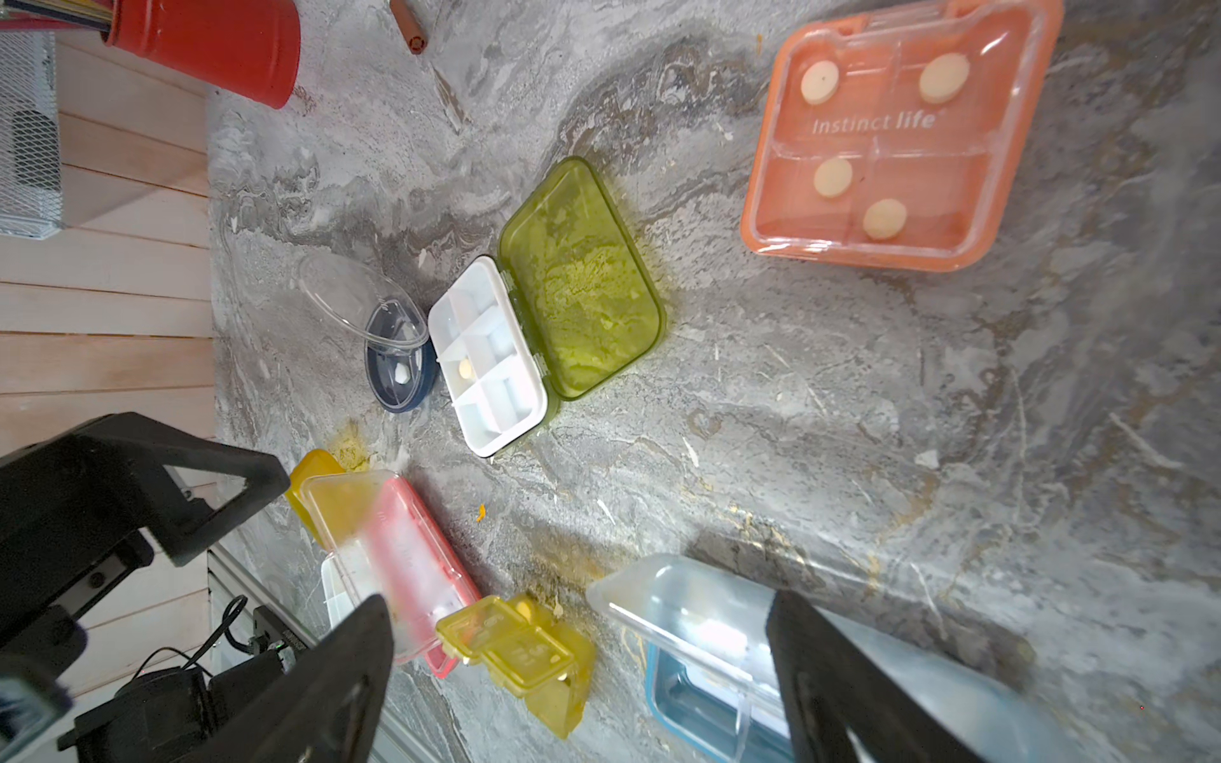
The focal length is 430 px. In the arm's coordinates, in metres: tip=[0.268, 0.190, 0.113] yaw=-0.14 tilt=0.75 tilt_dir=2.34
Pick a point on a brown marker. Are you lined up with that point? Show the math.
Brown marker: pixel (413, 33)
Going straight down, the gripper lands at: (734, 501)
Offset right in the picture ≈ -0.205 m
Offset up in the picture ≈ 0.251 m
Picture right, in the arm's axes = (cos(yaw), sin(yaw)) = (cos(-0.14), sin(-0.14)) = (0.990, -0.140)
Picture up, in the arm's axes = (-sin(yaw), cos(yaw)) = (0.140, 0.990)
Move = offset right × picture right + offset up × picture up = -0.205 × (0.990, -0.140) + 0.251 × (0.140, 0.990) = (-0.168, 0.277) m
New position = tip + move = (0.268, 0.190) + (-0.168, 0.277) = (0.100, 0.467) m
Distance to move = √((-0.168)² + 0.277²) = 0.324 m
Lined up (within 0.02 m)? 0.324 ≥ 0.02, so no
